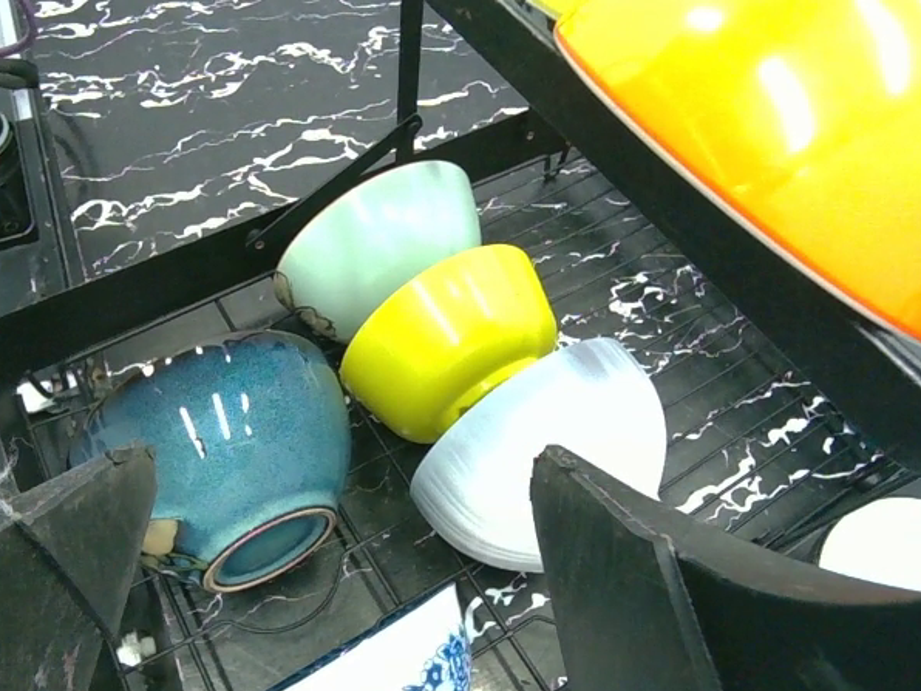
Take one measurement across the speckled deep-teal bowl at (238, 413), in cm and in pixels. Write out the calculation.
Actual size ≈ 9.0 cm
Edges: (163, 518), (326, 363)
Apparent size = sqrt((326 - 163)^2 + (518 - 363)^2) = 225 px
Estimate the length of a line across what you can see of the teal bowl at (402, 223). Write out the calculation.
Actual size ≈ 11.1 cm
Edges: (291, 308), (467, 178)
Apparent size = sqrt((467 - 291)^2 + (308 - 178)^2) = 219 px
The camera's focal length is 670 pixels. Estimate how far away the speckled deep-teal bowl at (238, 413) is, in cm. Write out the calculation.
Depth = focal length * actual size / apparent size = 670 * 9.0 / 225 = 26.8 cm
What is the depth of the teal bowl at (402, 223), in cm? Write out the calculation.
Depth = focal length * actual size / apparent size = 670 * 11.1 / 219 = 34.0 cm
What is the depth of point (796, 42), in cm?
11.4
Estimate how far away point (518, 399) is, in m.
0.254
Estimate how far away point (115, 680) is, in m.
0.287
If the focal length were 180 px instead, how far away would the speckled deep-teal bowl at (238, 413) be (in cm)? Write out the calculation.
Depth = focal length * actual size / apparent size = 180 * 9.0 / 225 = 7.2 cm
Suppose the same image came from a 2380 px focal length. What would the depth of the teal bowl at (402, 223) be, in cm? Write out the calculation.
Depth = focal length * actual size / apparent size = 2380 * 11.1 / 219 = 120.6 cm
